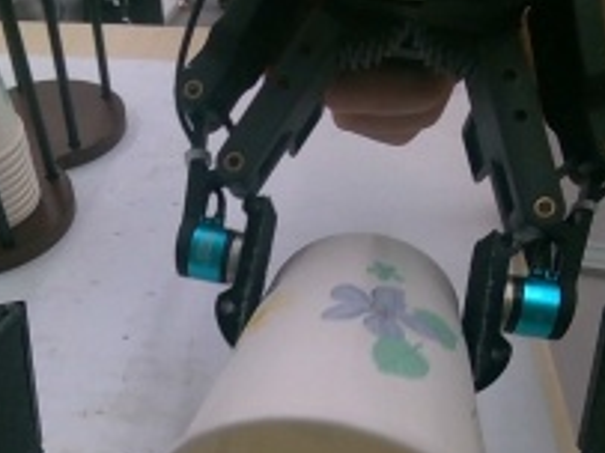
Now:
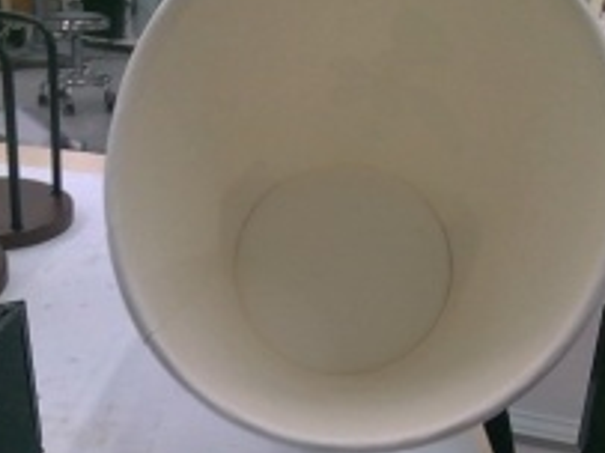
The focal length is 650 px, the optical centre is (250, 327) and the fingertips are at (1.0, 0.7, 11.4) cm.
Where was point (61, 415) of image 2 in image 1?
[147, 355]
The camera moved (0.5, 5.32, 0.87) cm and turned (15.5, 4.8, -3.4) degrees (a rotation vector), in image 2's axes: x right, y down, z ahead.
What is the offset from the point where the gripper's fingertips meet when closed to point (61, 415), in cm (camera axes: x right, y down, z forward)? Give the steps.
In image 1: (147, 355)
Lens distortion: small
Without the rotation = (147, 355) rotated by (-15.5, -4.8, 3.4) degrees = (76, 531)
Disparity in y = 531 - 415 = 116 px
Pixels from centre = 531 - 327 = 204 px
Depth = (focal length * move down - pixels from centre * move ahead) / disparity = (650 * 5.32 - 204 * 0.87) / 116 = (3458 - 177.48) / 116 = 3280.52 / 116 = 28.3 cm
Right of the camera = (x - centre x) * depth / focal length = (61 - 250) * 28.3 / 650 = -8.2 cm
Down from the camera = (y - centre y) * depth / focal length = (415 - 327) * 28.3 / 650 = 3.8 cm
From the fingertips = (right, down, depth) - fingertips = (-8.2, 3.8, 28.3) - (1.0, 0.7, 11.4) = (-9.2, 3.1, 16.9) cm
Would the fingertips close on that exact spot? no
